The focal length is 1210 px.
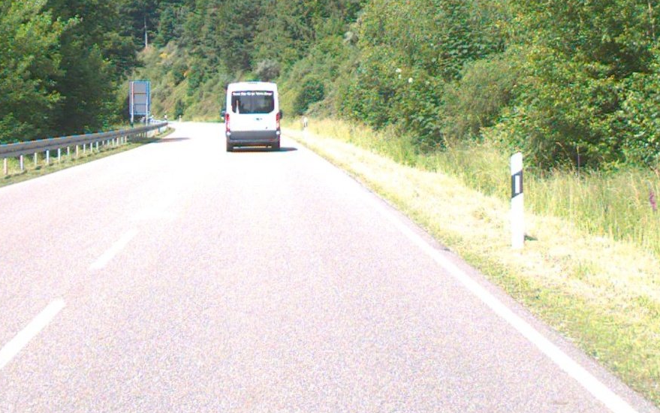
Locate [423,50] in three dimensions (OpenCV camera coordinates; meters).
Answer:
(2.87, -4.54, 36.96)

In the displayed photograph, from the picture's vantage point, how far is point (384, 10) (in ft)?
126

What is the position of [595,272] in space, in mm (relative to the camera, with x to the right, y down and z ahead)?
(2444, 572, 11352)

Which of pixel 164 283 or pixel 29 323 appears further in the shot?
pixel 164 283

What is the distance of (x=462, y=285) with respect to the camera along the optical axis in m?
11.0

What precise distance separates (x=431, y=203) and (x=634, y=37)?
4148 mm

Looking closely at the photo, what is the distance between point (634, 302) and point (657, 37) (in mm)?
10539

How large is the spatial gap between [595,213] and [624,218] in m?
0.58

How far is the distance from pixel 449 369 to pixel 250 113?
36.5m

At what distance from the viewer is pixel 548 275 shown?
1149cm

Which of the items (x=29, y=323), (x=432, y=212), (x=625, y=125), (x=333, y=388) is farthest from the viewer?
(x=625, y=125)

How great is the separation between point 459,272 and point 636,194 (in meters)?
6.64

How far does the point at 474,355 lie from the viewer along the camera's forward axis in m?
7.92

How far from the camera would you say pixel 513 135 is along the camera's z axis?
92.7 ft

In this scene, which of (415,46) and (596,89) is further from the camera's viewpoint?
(415,46)

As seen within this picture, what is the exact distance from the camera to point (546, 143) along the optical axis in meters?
22.4

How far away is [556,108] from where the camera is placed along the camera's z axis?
21817 millimetres

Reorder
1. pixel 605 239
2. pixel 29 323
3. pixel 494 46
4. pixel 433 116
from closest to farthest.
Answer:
pixel 29 323
pixel 605 239
pixel 433 116
pixel 494 46

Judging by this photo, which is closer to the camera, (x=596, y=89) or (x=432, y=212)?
(x=432, y=212)

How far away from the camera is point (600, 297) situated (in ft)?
34.4

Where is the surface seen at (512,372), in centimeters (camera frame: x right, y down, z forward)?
(108, 93, 734)

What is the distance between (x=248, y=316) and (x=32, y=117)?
37.4 metres

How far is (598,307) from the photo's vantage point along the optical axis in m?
9.79
